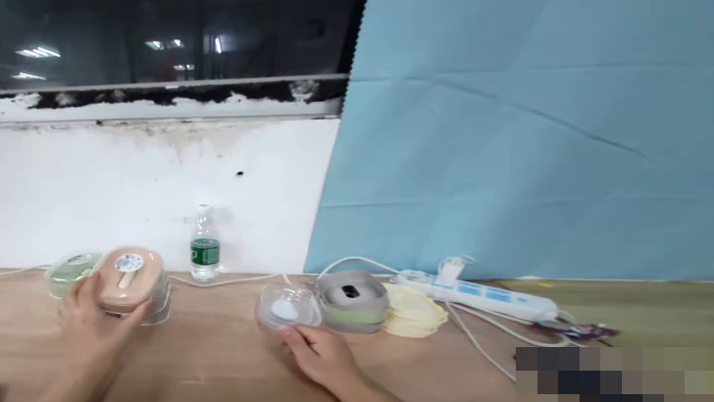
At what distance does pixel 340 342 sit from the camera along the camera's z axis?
1.340ft

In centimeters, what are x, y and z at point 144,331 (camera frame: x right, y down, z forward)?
(-31.9, 28.3, 41.0)

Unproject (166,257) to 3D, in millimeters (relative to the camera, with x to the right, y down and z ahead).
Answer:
(-375, 146, 594)

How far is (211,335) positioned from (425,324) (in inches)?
13.42

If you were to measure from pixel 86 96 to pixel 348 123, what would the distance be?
1.527ft

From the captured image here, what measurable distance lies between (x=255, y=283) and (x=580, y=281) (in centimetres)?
70.0

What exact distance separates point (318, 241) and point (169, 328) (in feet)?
1.304

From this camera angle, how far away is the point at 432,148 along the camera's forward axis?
0.718 metres

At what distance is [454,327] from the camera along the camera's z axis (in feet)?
2.060

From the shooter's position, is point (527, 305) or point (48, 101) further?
point (527, 305)

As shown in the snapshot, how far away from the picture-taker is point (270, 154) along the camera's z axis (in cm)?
61.2

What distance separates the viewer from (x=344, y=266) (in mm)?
761

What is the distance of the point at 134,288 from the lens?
0.344m

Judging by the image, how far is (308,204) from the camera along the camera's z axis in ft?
2.228

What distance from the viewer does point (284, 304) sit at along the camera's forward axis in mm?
524

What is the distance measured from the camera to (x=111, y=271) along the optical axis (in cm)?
33.8

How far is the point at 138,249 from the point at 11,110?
0.464 meters

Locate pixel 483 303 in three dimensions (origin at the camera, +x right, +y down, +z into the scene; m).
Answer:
(0.219, 0.255, 0.726)

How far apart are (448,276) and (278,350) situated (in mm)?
415
